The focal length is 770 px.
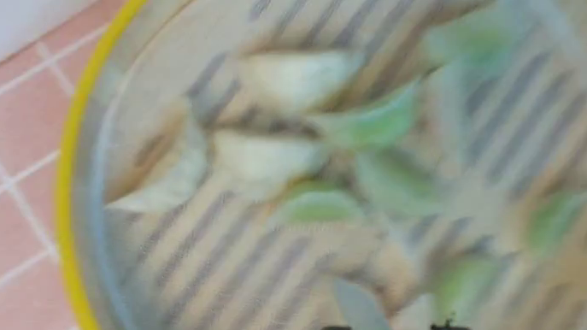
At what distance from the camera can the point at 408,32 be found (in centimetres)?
36.1

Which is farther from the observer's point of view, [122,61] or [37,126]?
[37,126]

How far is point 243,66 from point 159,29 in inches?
1.57

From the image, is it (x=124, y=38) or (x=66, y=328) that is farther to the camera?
(x=66, y=328)

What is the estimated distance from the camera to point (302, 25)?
1.197ft

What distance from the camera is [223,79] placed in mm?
361

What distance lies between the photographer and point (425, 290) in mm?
341

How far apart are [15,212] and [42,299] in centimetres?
4.4

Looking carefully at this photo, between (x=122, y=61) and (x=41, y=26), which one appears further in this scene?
(x=41, y=26)

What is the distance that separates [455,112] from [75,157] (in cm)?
16.7

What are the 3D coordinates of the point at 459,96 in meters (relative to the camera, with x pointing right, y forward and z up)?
(0.077, 0.354, 0.032)

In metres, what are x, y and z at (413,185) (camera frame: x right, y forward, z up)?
(0.055, 0.350, -0.010)

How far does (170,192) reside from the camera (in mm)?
347

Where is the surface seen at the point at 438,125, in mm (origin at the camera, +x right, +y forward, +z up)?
(67, 353, 19)

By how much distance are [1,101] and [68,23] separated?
0.05 meters

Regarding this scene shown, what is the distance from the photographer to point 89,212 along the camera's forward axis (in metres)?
0.34

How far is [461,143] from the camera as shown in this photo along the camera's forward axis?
35.6 cm

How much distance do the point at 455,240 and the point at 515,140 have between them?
0.06 meters

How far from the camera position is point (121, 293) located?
0.34 meters

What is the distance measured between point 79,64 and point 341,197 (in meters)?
0.15

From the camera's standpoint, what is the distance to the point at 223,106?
358mm
